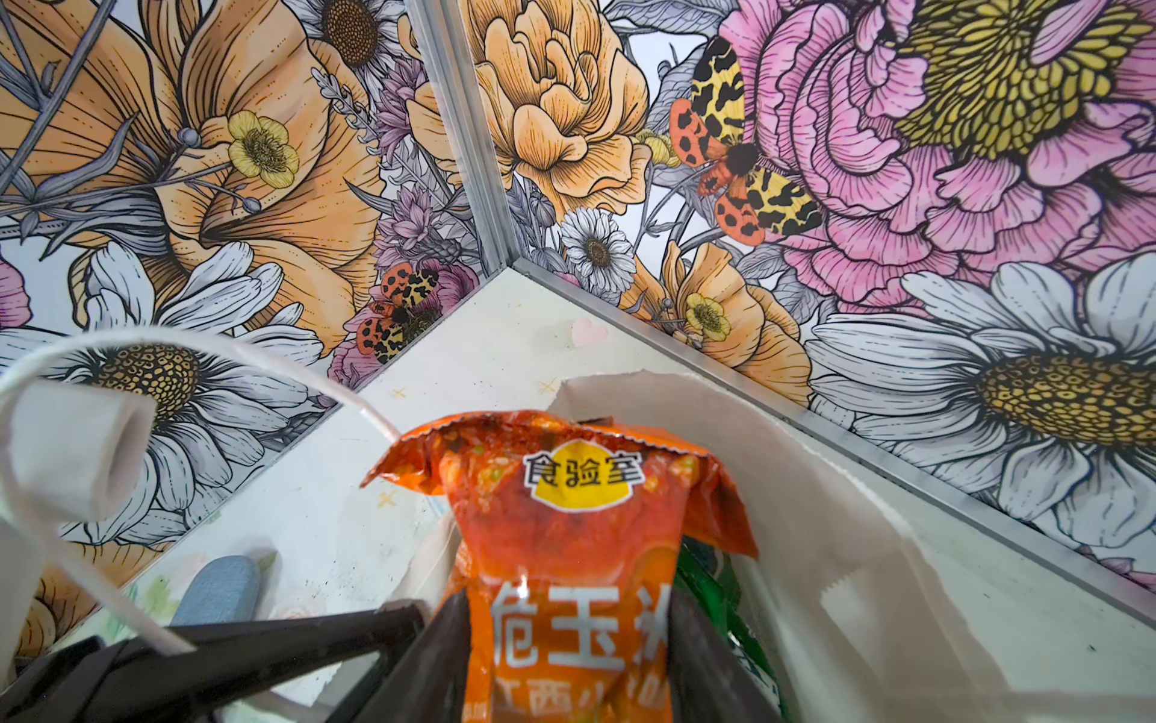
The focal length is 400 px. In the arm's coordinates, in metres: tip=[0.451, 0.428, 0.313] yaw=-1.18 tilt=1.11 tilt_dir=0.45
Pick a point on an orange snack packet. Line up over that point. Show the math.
Orange snack packet: at (576, 532)
Where the gripper would land: (562, 614)
Error right in the image ≈ 0.006 m
Error up in the image ≈ 0.012 m
Image right, in the arm's axes = (cos(yaw), sin(yaw)) = (cos(-1.18), sin(-1.18)) = (0.381, -0.925)
Image up, in the arm's axes = (-sin(yaw), cos(yaw)) = (0.925, 0.381)
Move = error right * image right + error up * image up = 0.006 * (0.381, -0.925) + 0.012 * (0.925, 0.381) = (0.013, -0.001) m
Goal = tip + move = (0.451, 0.428) + (0.013, -0.001) = (0.464, 0.427) m
Distance to move = sqrt(0.013^2 + (-0.001)^2) = 0.013 m
Lined up to begin with (within 0.02 m)? 0.013 < 0.02, so yes
